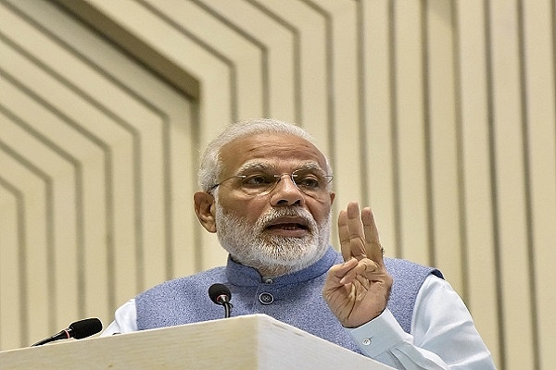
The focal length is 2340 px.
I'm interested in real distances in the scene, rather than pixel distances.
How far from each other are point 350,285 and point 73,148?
3.85 meters

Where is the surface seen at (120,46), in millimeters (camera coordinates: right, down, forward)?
(-625, -548, 9236)

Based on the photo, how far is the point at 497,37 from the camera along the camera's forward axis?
8.24 m

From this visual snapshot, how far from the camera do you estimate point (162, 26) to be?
8.92 metres

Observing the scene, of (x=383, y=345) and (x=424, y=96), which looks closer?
(x=383, y=345)

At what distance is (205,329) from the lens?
12.0 ft

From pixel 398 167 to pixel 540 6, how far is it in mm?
769

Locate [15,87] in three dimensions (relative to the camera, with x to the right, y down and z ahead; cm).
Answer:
(-103, -38, 912)

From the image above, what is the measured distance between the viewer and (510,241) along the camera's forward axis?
7996 mm

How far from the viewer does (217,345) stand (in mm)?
3622

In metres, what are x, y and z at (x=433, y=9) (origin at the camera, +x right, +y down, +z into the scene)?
(0.57, -0.64, 8.55)

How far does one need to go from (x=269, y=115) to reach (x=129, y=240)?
0.74 m

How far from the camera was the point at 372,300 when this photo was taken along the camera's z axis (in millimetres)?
5332

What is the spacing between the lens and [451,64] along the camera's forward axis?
842cm

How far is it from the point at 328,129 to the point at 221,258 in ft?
2.01

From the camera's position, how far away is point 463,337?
19.0ft

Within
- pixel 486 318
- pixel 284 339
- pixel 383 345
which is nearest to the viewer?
pixel 284 339

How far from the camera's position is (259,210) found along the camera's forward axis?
6.56 metres

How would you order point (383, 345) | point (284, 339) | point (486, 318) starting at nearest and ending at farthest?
point (284, 339), point (383, 345), point (486, 318)

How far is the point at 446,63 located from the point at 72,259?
1.63m

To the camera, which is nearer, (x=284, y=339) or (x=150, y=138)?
(x=284, y=339)

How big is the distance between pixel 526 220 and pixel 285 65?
3.95 feet

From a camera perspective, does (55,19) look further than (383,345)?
Yes
